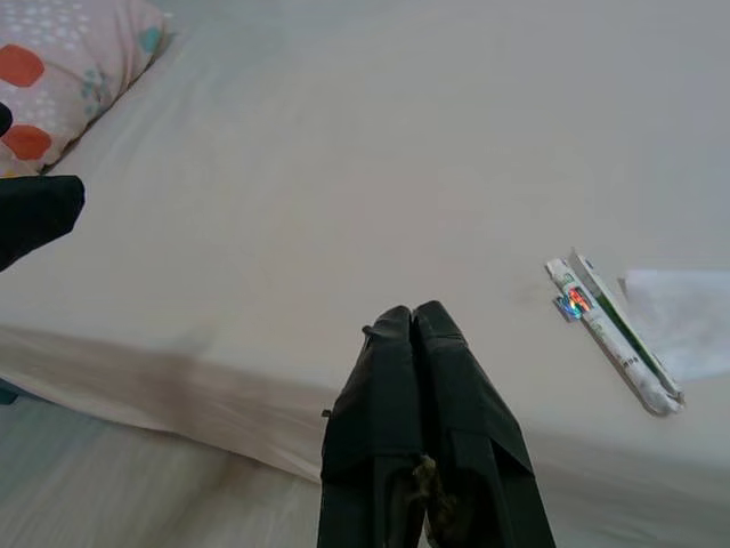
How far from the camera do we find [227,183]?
1.803 feet

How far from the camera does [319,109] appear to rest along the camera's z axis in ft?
1.97

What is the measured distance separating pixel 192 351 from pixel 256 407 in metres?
0.08

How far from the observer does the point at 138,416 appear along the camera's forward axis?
0.59 metres

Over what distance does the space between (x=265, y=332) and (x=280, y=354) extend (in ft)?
0.09

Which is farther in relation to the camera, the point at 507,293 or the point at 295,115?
the point at 295,115

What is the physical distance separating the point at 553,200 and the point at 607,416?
20.3 cm

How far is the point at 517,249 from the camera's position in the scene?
1.349ft

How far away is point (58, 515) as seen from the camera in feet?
2.76

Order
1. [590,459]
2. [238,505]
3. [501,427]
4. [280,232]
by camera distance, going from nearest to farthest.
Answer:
1. [501,427]
2. [590,459]
3. [280,232]
4. [238,505]

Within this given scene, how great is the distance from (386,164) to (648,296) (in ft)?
0.94

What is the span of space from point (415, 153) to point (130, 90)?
51.7 cm

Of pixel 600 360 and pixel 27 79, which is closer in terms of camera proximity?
pixel 600 360

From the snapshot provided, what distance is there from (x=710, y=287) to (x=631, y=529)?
217mm

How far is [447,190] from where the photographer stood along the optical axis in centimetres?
47.2

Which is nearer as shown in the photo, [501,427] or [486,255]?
[501,427]

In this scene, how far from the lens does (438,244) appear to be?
1.420ft

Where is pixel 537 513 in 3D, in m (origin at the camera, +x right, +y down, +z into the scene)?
(0.024, 0.034, 0.062)

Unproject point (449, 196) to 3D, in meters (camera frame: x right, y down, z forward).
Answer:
(0.088, -0.070, 0.466)

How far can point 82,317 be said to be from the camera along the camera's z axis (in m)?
0.48

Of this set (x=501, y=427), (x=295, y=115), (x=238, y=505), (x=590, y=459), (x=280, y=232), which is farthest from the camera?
(x=238, y=505)

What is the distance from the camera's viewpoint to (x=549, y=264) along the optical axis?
1.288 ft

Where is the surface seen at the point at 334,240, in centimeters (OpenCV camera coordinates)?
(-2.8, -2.6, 46.3)
